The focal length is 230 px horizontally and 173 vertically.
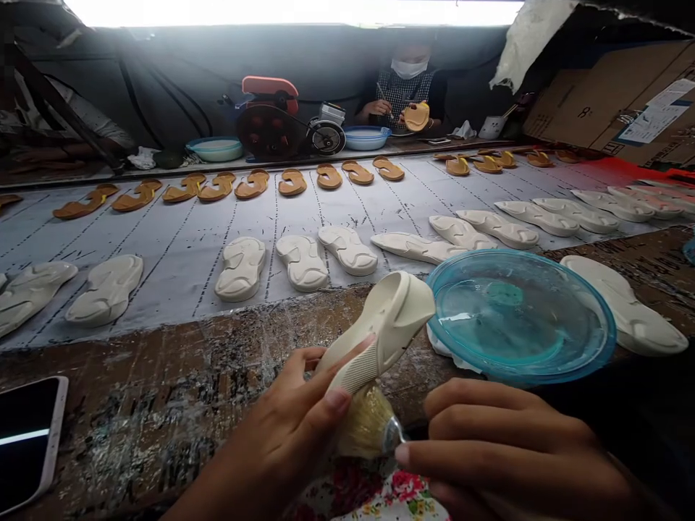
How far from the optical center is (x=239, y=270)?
48.2 cm

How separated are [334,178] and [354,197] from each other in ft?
0.630

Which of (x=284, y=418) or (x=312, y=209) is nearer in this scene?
(x=284, y=418)

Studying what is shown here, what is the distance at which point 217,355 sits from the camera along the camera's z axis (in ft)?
1.114

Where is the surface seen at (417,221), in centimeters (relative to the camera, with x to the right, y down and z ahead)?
(20.0, -14.8, 64.7)

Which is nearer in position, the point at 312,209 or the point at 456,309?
the point at 456,309

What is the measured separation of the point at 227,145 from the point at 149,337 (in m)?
1.038

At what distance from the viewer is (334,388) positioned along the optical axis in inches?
5.44

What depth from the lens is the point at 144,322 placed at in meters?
0.426

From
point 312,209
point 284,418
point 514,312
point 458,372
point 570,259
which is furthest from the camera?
point 312,209

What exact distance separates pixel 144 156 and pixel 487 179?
1.311 m

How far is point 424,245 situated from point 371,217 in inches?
8.42

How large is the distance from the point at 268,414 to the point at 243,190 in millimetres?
856

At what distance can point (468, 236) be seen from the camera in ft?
1.793

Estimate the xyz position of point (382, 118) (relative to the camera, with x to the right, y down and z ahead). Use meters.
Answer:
(0.186, -1.003, 1.229)

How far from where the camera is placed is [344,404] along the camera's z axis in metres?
0.132

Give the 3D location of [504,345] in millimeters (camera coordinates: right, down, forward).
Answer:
(226, 161, 326)

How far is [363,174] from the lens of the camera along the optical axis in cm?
88.6

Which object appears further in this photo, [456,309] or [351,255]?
[351,255]

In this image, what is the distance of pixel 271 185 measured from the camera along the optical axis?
83.5 cm

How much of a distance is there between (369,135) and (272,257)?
3.177ft

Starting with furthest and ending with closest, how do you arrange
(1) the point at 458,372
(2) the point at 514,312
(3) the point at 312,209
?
(3) the point at 312,209 > (2) the point at 514,312 > (1) the point at 458,372

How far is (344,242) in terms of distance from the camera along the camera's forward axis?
1.771 feet
